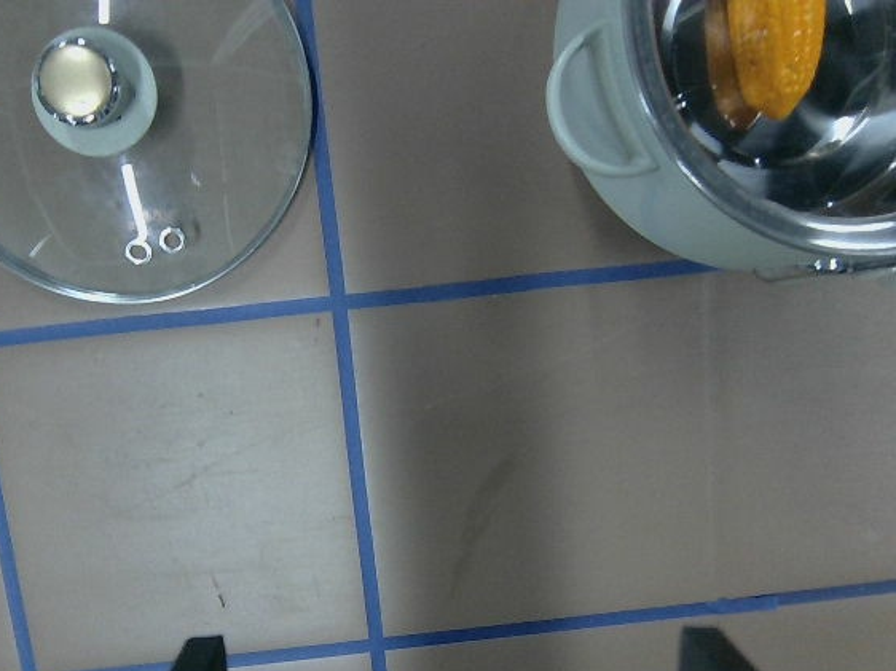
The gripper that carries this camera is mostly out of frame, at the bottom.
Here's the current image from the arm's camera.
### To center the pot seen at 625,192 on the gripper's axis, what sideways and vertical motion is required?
Right 108 mm, then up 133 mm

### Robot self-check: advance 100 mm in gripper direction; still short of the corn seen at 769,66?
Yes

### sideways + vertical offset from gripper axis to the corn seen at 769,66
Right 183 mm, then up 198 mm

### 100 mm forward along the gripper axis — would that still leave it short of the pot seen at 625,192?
Yes

